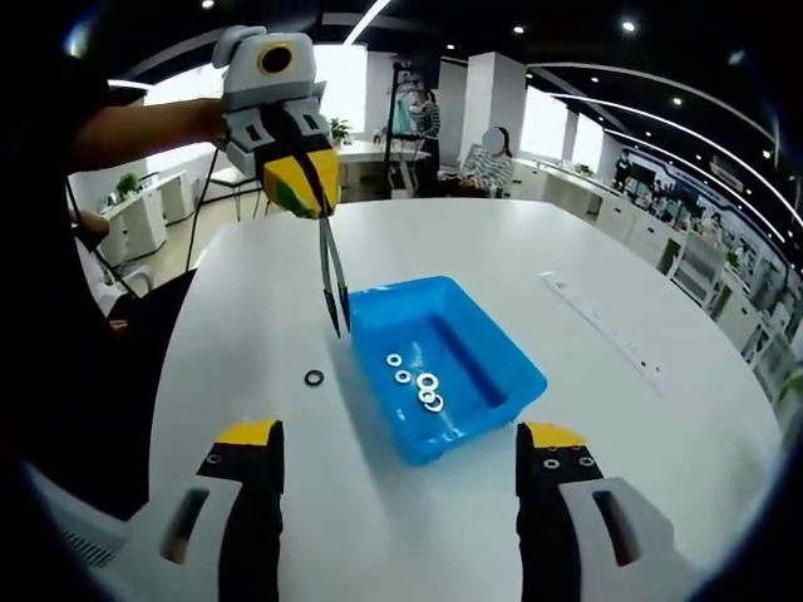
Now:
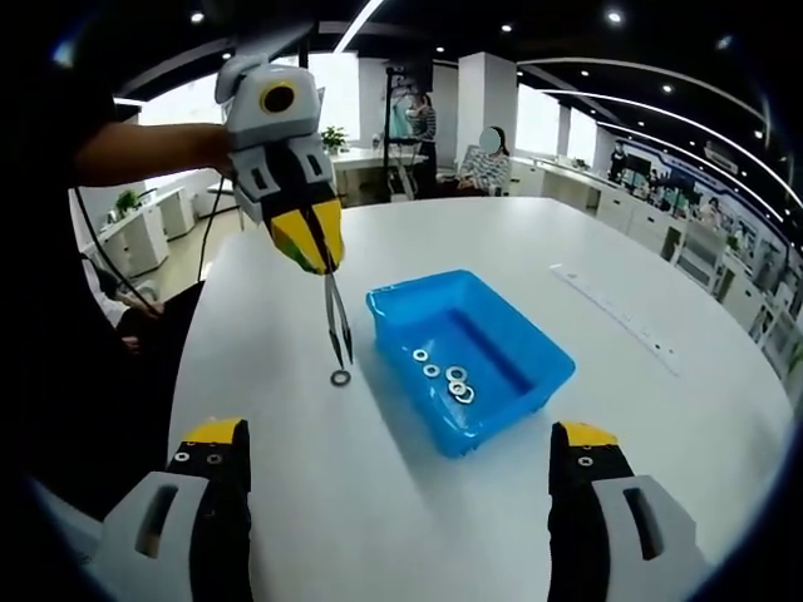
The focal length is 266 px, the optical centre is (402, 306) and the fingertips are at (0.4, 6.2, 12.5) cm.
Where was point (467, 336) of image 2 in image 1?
[443, 343]
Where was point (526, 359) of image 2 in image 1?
[499, 371]
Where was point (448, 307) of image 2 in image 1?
[428, 313]
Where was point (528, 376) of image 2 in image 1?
[501, 389]
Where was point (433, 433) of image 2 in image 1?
[398, 440]
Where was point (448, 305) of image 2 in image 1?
[428, 310]
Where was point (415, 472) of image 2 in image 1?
[379, 479]
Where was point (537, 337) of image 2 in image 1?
[511, 351]
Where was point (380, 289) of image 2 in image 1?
[362, 291]
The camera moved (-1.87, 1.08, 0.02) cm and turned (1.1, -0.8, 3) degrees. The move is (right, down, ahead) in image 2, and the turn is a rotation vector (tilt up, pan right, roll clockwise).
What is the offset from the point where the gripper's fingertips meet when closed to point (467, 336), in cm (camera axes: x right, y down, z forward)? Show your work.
In image 1: (443, 343)
Lens distortion: small
Corrected for the turn = (443, 343) rotated by (-1.1, 0.8, -3) degrees = (449, 346)
Parallax in x = 449 − 467 = -18 px
Pixels from centre = 449 − 402 = 47 px
Depth = (focal length × move right − pixels from centre × move ahead) / parallax = (266 × (-1.87) − 47 × 0.02) / (-18) = (-497.42 − 0.94) / (-18) = -498.36 / (-18) = 27.7 cm
Right of the camera ≈ 6.9 cm
Down from the camera ≈ 3.2 cm
Offset = (right, down, depth) − fingertips = (6.9, 3.2, 27.7) − (0.4, 6.2, 12.5) = (6.5, -3.0, 15.2) cm
Is that point where the fingertips would close? no
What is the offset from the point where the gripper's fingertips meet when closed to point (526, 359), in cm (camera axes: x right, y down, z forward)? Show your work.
In image 1: (499, 371)
Lens distortion: too large to triangulate
Depth ≈ 22.5 cm
Right of the camera ≈ 11.5 cm
Down from the camera ≈ 4.9 cm
Offset = (right, down, depth) − fingertips = (11.5, 4.9, 22.5) − (0.4, 6.2, 12.5) = (11.1, -1.3, 10.0) cm
Is that point where the fingertips would close? no
